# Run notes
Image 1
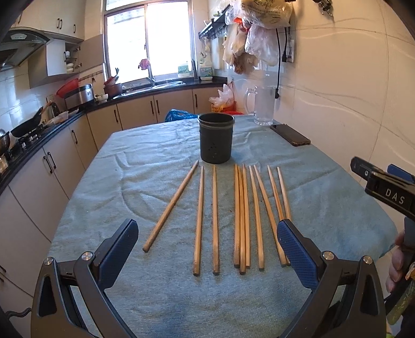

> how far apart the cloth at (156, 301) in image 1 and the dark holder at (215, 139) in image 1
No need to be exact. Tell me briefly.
31 centimetres
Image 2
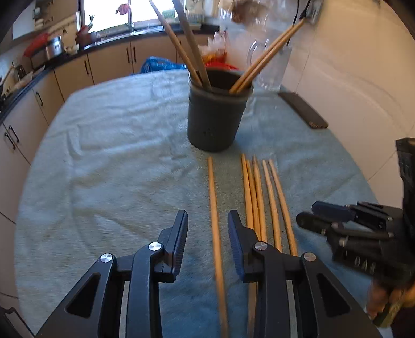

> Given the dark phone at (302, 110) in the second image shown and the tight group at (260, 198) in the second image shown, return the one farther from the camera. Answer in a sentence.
I'd go with the dark phone.
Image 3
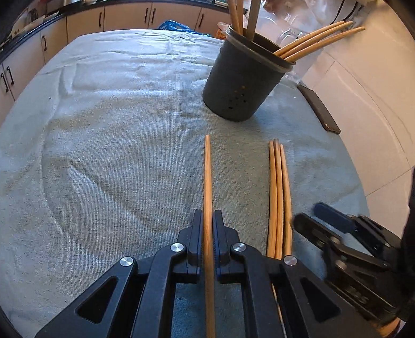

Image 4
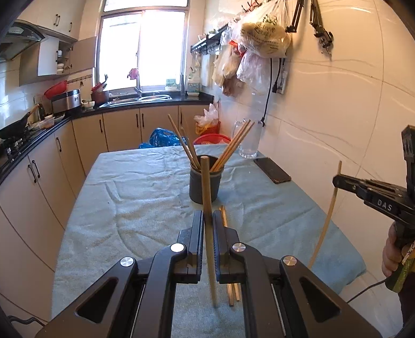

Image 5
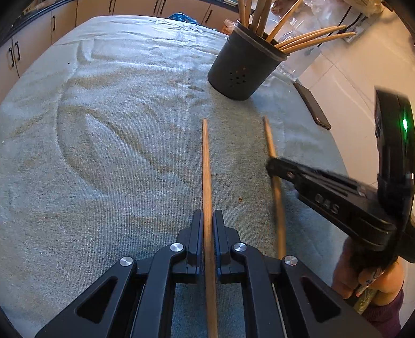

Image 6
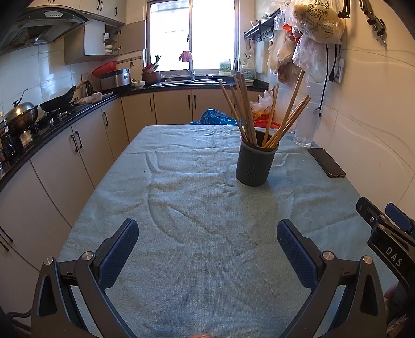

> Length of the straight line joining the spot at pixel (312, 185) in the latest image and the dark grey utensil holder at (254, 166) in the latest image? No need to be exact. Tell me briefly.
18 centimetres or so.
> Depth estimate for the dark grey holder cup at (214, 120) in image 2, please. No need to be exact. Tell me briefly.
About 19 centimetres.
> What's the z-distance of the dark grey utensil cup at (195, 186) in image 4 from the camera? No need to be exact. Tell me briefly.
38 centimetres from the camera.
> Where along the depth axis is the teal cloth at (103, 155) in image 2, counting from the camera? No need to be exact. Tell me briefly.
Close to 21 centimetres.
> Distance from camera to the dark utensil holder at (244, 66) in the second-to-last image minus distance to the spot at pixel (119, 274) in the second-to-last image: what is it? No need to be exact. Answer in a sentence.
The dark utensil holder at (244, 66) in the second-to-last image is 11 centimetres farther back.
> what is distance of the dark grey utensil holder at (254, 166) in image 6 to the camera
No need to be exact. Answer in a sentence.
I'd say 32 centimetres.
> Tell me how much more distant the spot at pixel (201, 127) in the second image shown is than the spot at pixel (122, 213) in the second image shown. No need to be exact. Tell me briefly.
Just about 4 centimetres.
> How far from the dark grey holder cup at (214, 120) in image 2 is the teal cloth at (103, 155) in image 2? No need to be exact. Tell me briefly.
Approximately 17 centimetres.
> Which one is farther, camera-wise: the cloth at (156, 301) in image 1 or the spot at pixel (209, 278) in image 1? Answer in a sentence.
It's the spot at pixel (209, 278) in image 1.
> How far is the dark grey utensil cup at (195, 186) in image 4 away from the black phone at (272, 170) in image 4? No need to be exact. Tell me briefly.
33 centimetres
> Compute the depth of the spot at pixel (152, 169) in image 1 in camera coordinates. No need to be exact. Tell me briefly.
Roughly 37 centimetres from the viewpoint.
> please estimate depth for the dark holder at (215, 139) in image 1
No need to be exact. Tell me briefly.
Depth: 34 centimetres.
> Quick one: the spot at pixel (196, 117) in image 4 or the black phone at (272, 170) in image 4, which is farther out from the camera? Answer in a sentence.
It's the spot at pixel (196, 117) in image 4.
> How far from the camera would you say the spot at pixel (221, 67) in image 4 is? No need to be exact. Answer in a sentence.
It's about 105 centimetres away.
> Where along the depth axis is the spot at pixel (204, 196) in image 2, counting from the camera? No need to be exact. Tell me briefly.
Estimated at 19 centimetres.
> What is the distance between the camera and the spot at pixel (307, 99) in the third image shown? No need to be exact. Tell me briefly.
Roughly 33 centimetres.
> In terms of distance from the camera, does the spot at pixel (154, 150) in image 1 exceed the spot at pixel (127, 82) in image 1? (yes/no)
no
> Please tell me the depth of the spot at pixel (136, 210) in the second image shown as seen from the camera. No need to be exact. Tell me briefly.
Estimated at 17 centimetres.
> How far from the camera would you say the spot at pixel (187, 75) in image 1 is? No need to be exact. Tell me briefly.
Looks like 178 centimetres.
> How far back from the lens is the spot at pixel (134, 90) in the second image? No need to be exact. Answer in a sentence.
The camera is 34 centimetres from the spot at pixel (134, 90) in the second image.
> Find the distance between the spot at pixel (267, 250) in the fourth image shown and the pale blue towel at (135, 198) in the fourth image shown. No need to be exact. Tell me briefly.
roughly 34 centimetres
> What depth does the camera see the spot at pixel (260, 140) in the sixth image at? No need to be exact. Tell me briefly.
About 35 centimetres.
